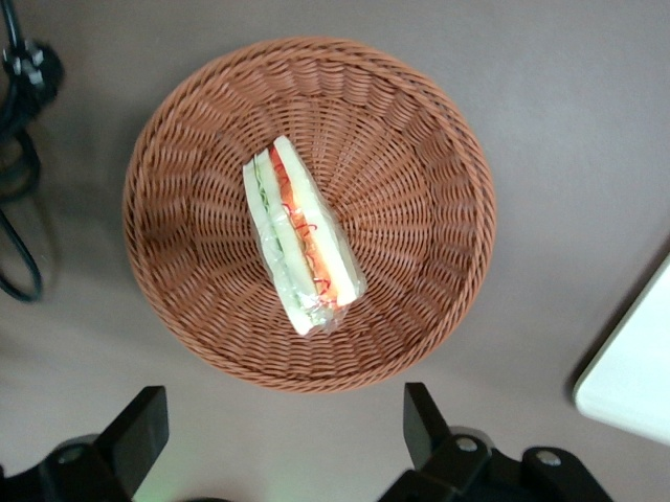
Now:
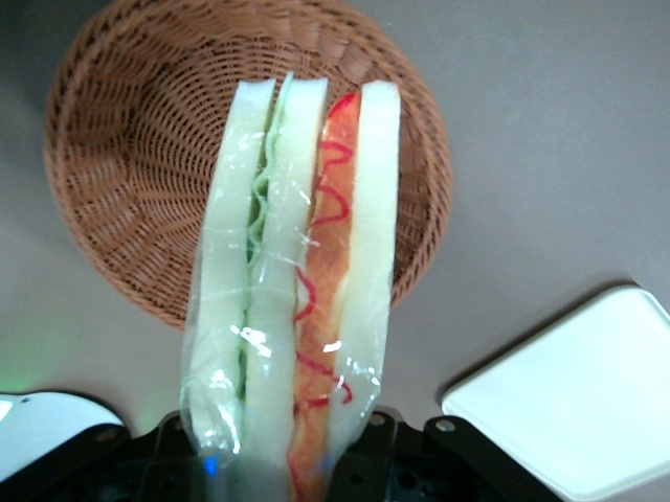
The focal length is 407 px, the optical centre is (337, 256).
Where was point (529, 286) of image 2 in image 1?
[610, 236]
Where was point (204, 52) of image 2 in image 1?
[232, 130]
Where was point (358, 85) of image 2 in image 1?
[365, 105]
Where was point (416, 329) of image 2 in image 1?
[512, 324]
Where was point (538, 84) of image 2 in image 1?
[525, 42]
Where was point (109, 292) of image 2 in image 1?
[209, 381]
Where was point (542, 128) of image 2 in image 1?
[548, 78]
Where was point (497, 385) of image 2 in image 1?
[629, 359]
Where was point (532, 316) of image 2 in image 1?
[630, 268]
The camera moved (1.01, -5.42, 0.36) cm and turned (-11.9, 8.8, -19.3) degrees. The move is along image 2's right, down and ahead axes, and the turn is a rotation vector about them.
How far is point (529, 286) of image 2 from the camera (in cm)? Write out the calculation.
Match in image 1: (610, 236)
Lens distortion: small
Corrected for the turn = (610, 236) rotated by (11.9, -8.8, 19.3) degrees = (536, 232)
Shift in y = 232 - 286 = -54 px
Pixels from centre = 232 - 256 = -24 px
Depth = (focal length * move down - pixels from centre * move ahead) / shift = (407 * (-5.42) - (-24) * 0.36) / (-54) = (-2205.94 - (-8.64)) / (-54) = -2197.3 / (-54) = 40.7 cm
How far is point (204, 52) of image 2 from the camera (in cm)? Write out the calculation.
Match in image 1: (232, 130)
Lens distortion: small
Corrected for the turn = (232, 130) rotated by (11.9, -8.8, 19.3) degrees = (220, -23)
Shift in y = -23 - 52 = -75 px
Pixels from centre = -23 - 256 = -279 px
Depth = (focal length * move down - pixels from centre * move ahead) / shift = (407 * (-5.42) - (-279) * 0.36) / (-75) = (-2205.94 - (-100.44)) / (-75) = -2105.5 / (-75) = 28.1 cm
